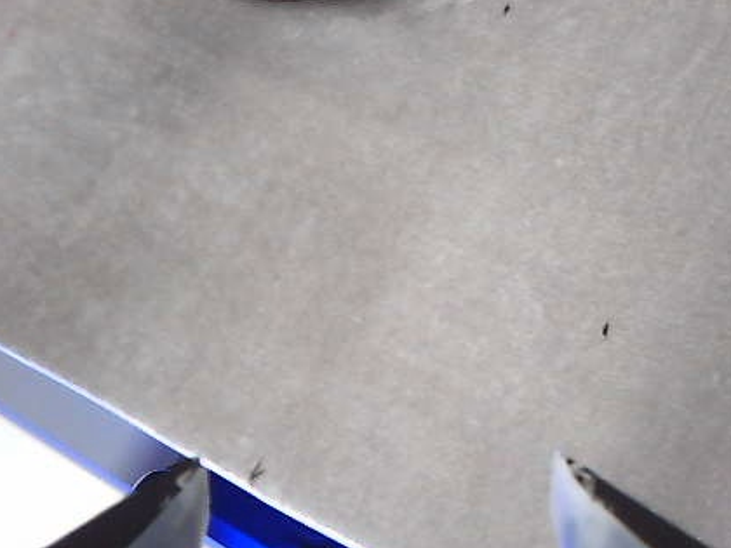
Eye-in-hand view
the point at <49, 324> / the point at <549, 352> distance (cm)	23.4
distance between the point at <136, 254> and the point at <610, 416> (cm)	23.1
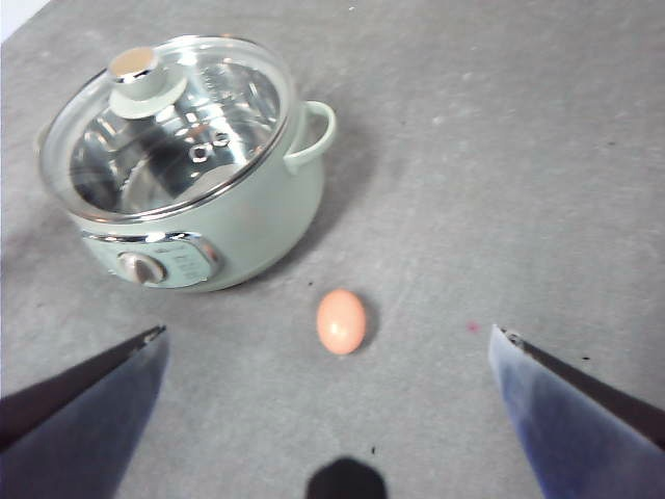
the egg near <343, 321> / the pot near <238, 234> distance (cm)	11.7
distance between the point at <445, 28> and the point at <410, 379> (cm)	49.7
